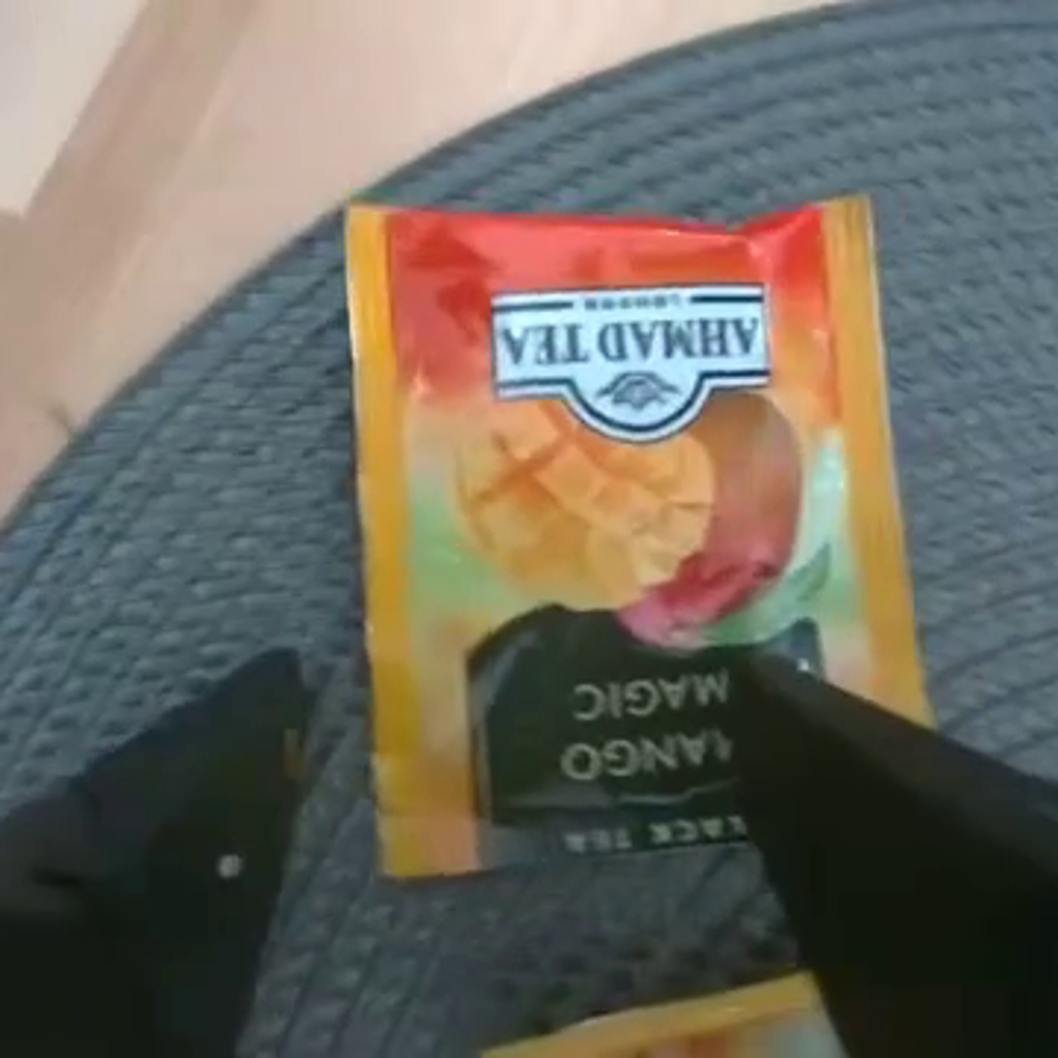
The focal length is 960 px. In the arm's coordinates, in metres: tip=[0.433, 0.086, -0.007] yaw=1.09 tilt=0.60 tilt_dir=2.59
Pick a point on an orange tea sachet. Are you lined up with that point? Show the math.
Orange tea sachet: pixel (636, 515)
Where the gripper would land if it went straight down: (528, 697)
Error right in the image ≈ 0.011 m
Error up in the image ≈ 0.019 m
Image right, in the arm's axes = (cos(yaw), sin(yaw)) = (cos(1.09), sin(1.09)) = (0.462, 0.887)
Image up, in the arm's axes = (-sin(yaw), cos(yaw)) = (-0.887, 0.462)
Move = error right × image right + error up × image up = 0.011 × (0.462, 0.887) + 0.019 × (-0.887, 0.462) = (-0.012, 0.019) m
Goal = tip + move = (0.433, 0.086) + (-0.012, 0.019) = (0.421, 0.105) m
Distance to move = √((-0.012)² + 0.019²) = 0.022 m
Lined up (within 0.02 m)? 0.022 ≥ 0.02, so no
